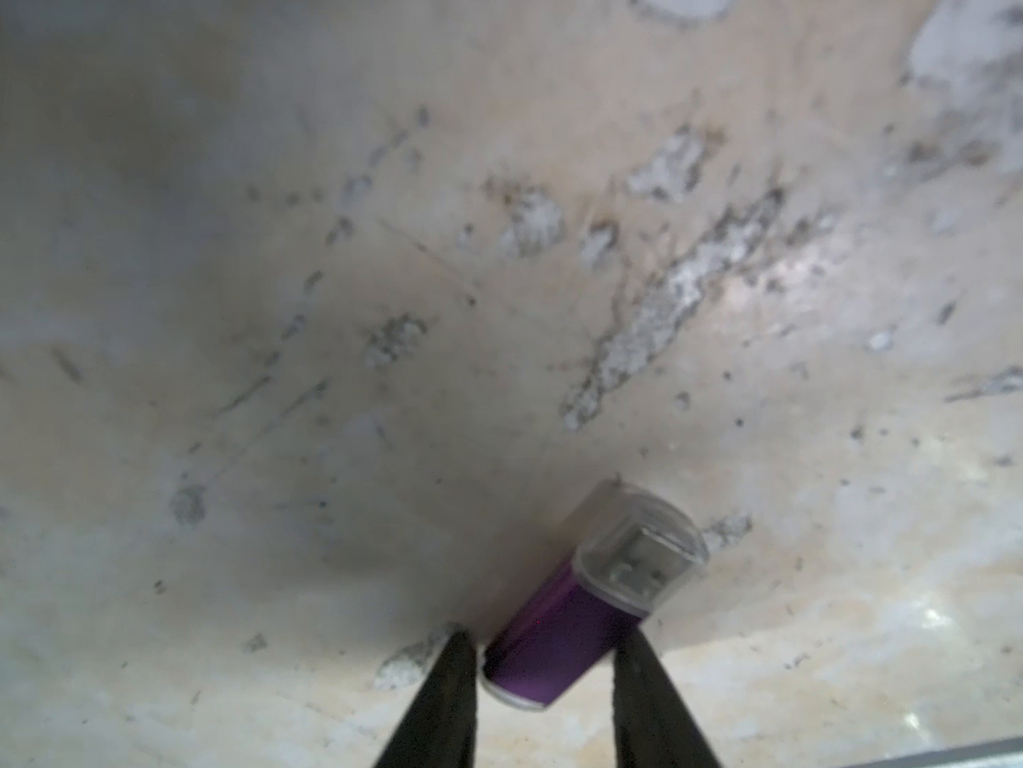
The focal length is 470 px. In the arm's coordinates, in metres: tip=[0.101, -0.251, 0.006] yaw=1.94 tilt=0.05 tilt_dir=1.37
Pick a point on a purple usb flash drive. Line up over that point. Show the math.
Purple usb flash drive: at (549, 621)
Spot straight below the gripper: (563, 649)
Offset right in the image ≈ -0.002 m
Offset up in the image ≈ 0.016 m
Image right, in the arm's axes = (cos(yaw), sin(yaw)) = (cos(1.94), sin(1.94)) = (-0.361, 0.933)
Image up, in the arm's axes = (-sin(yaw), cos(yaw)) = (-0.933, -0.361)
Move = offset right · image right + offset up · image up = -0.002 · (-0.361, 0.933) + 0.016 · (-0.933, -0.361) = (-0.014, -0.008) m
Target = tip + move = (0.101, -0.251) + (-0.014, -0.008) = (0.087, -0.259) m
Length of the move = √((-0.014)² + (-0.008)²) = 0.016 m
Lined up already (within 0.02 m)? 0.016 < 0.02, so yes
